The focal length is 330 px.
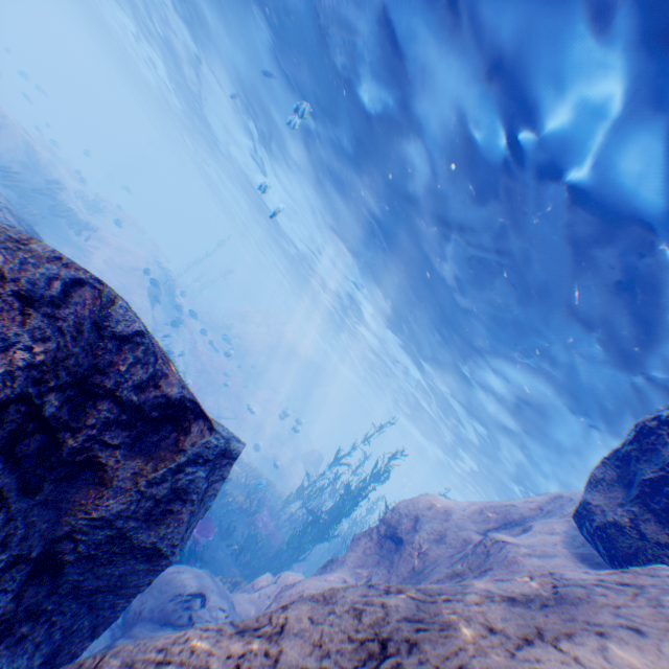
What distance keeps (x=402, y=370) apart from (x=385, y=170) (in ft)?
57.1

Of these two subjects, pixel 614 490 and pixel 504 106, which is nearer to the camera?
pixel 614 490

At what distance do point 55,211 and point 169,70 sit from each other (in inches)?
563

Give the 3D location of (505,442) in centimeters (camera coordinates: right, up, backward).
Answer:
(924, -585, -1809)

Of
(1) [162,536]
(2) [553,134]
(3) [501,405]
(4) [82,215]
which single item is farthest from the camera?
(4) [82,215]

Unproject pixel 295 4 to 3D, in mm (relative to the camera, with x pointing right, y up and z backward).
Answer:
(-1098, 9235, -9367)

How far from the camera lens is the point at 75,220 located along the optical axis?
20641mm

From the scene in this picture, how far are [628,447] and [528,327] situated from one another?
6.17 meters

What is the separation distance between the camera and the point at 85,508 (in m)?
2.75

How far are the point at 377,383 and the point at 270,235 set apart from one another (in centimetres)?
2022

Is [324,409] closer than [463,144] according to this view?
No

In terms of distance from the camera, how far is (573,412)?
11180mm

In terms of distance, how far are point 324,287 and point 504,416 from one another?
59.4ft

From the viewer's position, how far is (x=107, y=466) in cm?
285

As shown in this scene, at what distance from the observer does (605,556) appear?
4547 mm

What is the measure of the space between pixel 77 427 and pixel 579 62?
801 cm

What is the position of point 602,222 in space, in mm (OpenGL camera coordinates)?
(5122, 2147, -6391)

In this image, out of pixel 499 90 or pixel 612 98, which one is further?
pixel 499 90

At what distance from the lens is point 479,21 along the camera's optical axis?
5.88m

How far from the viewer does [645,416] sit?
452 centimetres

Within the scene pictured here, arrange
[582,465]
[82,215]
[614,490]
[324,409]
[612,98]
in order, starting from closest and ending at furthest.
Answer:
[614,490] → [612,98] → [582,465] → [82,215] → [324,409]

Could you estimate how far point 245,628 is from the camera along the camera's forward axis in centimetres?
277

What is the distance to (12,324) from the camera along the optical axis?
2305mm
